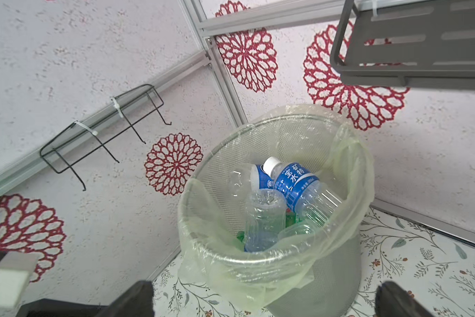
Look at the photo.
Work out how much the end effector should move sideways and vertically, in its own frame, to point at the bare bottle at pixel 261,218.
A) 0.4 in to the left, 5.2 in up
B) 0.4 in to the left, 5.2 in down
B) 0.4 in to the left, 5.2 in down
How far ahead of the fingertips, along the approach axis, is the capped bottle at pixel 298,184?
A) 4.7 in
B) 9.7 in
B) 9.7 in
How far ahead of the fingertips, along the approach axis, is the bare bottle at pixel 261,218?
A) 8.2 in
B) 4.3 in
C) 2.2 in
A) 8.2 in
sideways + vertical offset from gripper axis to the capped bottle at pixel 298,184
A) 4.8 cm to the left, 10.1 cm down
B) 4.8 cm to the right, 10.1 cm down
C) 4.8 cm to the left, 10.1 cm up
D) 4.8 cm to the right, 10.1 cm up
B) 4.8 cm to the right, 10.1 cm down
